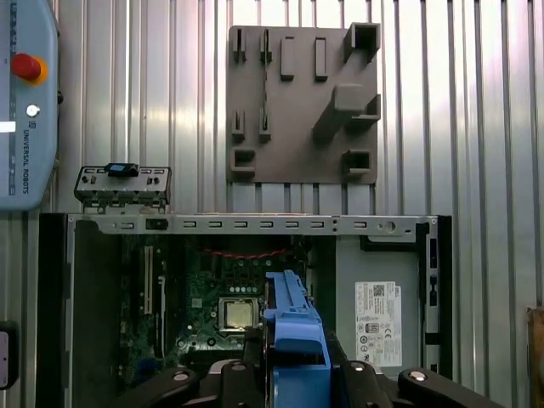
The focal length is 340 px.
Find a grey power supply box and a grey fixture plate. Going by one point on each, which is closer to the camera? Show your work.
Grey power supply box: pixel (378, 297), depth: about 30.7 cm
Grey fixture plate: pixel (297, 111), depth: about 45.7 cm
Compare the depths: 30.7 < 45.7
Closer to the camera: grey power supply box
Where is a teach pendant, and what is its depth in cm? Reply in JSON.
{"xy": [25, 102], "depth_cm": 41.5}
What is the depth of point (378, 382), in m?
0.106
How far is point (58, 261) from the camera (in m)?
0.284
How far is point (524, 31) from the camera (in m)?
0.483
